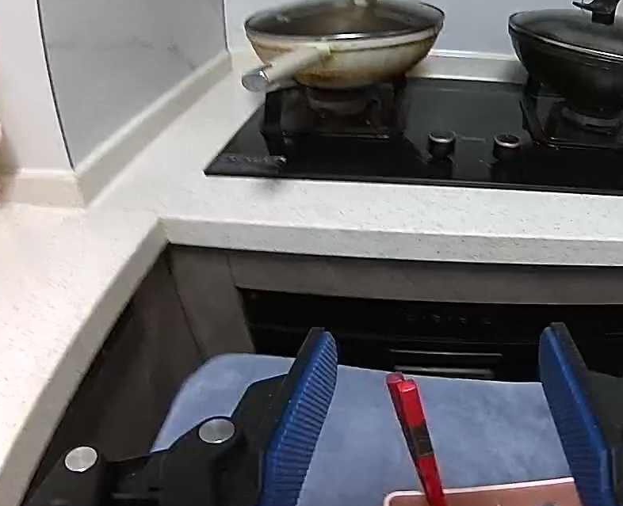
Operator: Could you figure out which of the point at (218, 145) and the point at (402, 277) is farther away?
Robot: I think the point at (218, 145).
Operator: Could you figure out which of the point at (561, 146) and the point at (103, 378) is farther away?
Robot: I think the point at (561, 146).
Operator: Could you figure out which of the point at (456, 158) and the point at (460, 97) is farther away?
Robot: I think the point at (460, 97).
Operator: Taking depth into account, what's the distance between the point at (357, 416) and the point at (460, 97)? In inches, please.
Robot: Roughly 25.6 inches.
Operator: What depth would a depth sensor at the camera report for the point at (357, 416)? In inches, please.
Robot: Estimated at 16.7 inches.
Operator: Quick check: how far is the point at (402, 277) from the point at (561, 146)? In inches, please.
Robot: Somewhere around 13.2 inches.
